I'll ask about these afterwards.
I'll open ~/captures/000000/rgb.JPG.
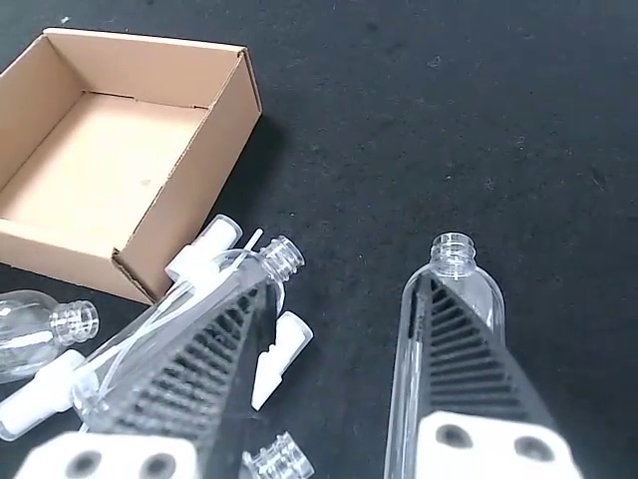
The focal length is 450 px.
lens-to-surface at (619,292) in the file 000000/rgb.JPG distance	0.21 m
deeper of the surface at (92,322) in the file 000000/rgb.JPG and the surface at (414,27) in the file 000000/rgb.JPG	The surface at (414,27) in the file 000000/rgb.JPG
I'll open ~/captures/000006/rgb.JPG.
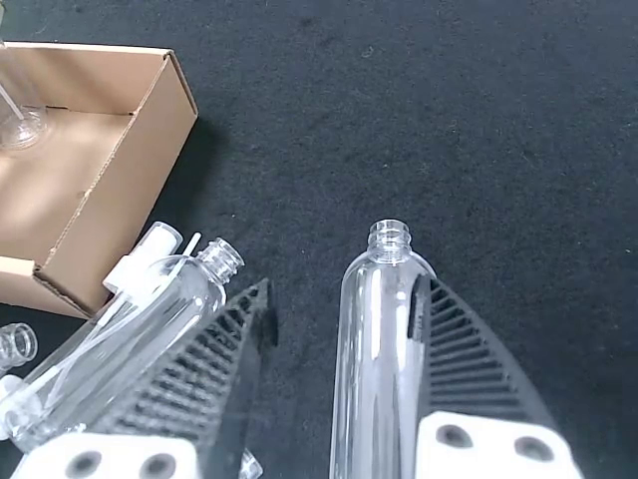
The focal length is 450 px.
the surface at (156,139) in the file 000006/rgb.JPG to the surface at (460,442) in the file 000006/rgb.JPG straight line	0.23 m
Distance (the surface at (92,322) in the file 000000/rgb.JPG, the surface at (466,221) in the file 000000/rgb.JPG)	0.20 m
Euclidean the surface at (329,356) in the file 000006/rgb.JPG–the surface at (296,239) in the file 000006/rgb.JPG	0.07 m
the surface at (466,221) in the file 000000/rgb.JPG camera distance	0.24 m
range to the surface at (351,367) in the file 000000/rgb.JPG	0.20 m
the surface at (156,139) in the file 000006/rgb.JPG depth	0.25 m
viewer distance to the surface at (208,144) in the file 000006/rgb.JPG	0.29 m
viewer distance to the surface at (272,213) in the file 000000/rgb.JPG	0.26 m
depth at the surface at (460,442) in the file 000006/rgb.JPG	0.08 m
